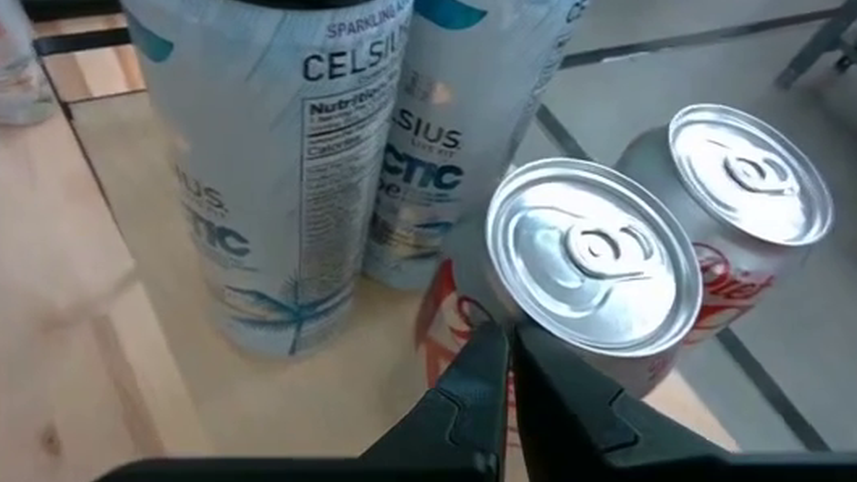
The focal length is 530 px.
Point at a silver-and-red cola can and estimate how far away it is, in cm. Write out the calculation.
Pixel: (723, 169)
Edge pixels: (692, 105), (766, 288)
Span in pixels = sqrt((766 - 692)^2 + (288 - 105)^2) = 197 px
Actual span ≈ 6.0 cm
Depth = focal length * actual span / span in pixels = 530 * 6.0 / 197 = 16.1 cm
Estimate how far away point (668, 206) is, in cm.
14.8
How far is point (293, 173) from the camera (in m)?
0.118
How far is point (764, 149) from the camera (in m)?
0.163
